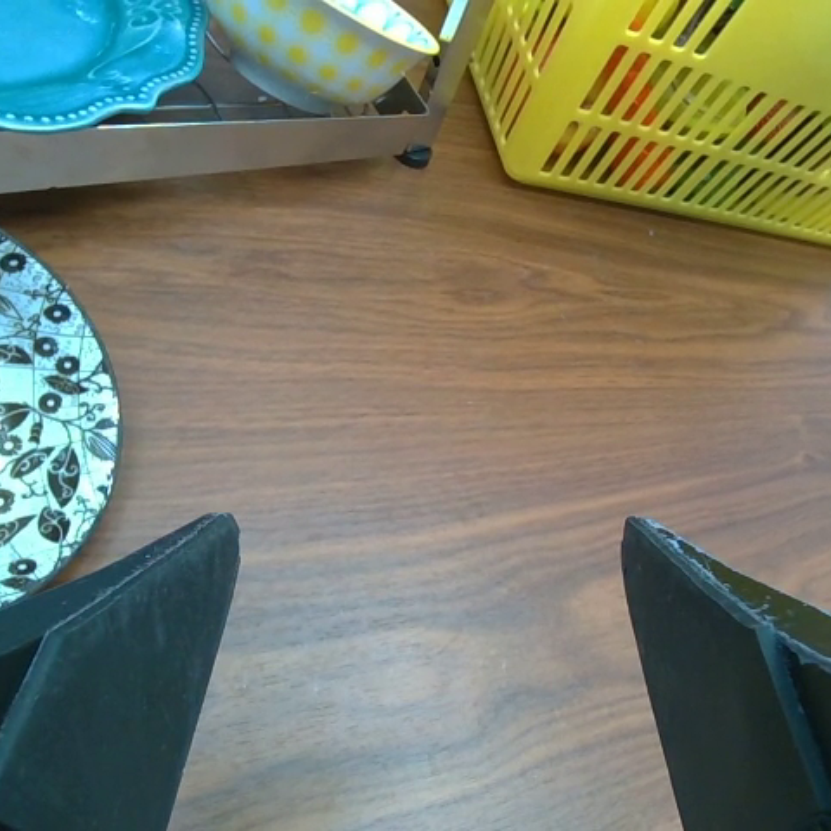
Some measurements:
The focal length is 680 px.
Lateral shift needed to align the end effector with the small patterned plate at (11, 414)? Use millimeters.

Left: 147 millimetres.

How far do the fingertips need to slide left or right to match up with the patterned bowl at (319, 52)? Use millimeters.

Left: 53 millimetres.

In the direction the gripper is pointing, how far off is the patterned bowl? Use millimeters.

229 millimetres.

What forward distance along the gripper's axis separates the fingertips from the small patterned plate at (11, 414)? Use millimeters.

74 millimetres.

